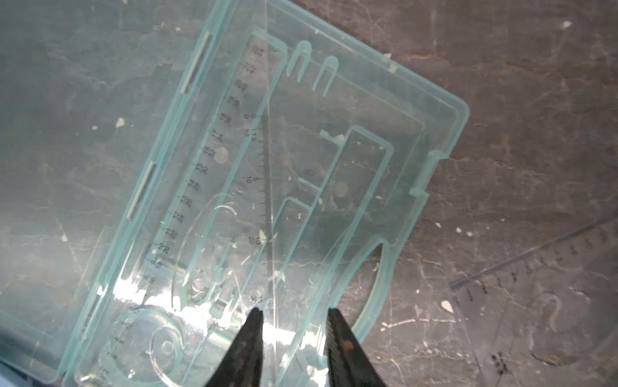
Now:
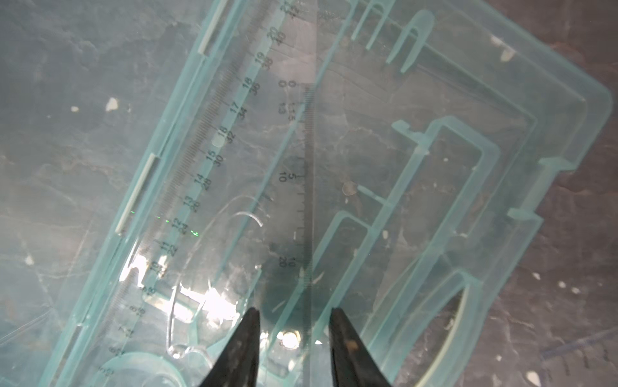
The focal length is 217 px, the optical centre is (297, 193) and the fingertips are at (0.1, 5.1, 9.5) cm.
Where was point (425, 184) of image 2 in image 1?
[346, 162]
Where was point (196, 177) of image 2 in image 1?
[189, 182]
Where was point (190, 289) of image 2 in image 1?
[186, 263]
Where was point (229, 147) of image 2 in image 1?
[211, 160]
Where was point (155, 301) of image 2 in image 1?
[162, 272]
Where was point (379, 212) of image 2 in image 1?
[315, 187]
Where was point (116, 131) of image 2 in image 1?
[124, 141]
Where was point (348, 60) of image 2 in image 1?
[286, 90]
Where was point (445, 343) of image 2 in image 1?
[374, 283]
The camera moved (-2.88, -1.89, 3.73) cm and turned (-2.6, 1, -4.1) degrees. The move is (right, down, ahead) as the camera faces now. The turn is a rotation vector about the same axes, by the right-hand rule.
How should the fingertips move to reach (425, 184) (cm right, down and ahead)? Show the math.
In image 1: (346, 162)
Lens distortion: small
Corrected for the turn = (346, 162) rotated by (2.6, -1, 4.1) degrees = (345, 156)
Shift in x = 345 - 425 = -80 px
Pixels from centre = 345 - 297 = 48 px
Depth = (focal length × move right - pixels from centre × move ahead) / shift = (217 × (-2.88) - 48 × 3.73) / (-80) = (-624.96 - 179.04) / (-80) = -804 / (-80) = 10.1 cm
Right of the camera = (x - centre x) × depth / focal length = (425 - 297) × 10.1 / 217 = 6.0 cm
Down from the camera = (y - centre y) × depth / focal length = (184 - 193) × 10.1 / 217 = -0.4 cm
Offset = (right, down, depth) - fingertips = (6.0, -0.4, 10.1) - (0.1, 5.1, 9.5) = (5.9, -5.5, 0.6) cm
If I closed now, would that point be between the fingertips? no
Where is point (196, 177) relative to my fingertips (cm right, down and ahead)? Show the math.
In image 1: (189, 182)
Lens distortion: small, but non-square pixels can throw off triangulation
Estimated depth ≈ 9.6 cm
Right of the camera = (x - centre x) × depth / focal length = (196 - 297) × 9.6 / 217 = -4.5 cm
Down from the camera = (y - centre y) × depth / focal length = (177 - 193) × 9.6 / 217 = -0.7 cm
Offset = (right, down, depth) - fingertips = (-4.5, -0.7, 9.6) - (0.1, 5.1, 9.5) = (-4.6, -5.8, 0.1) cm
If I closed now, would that point be between the fingertips? no
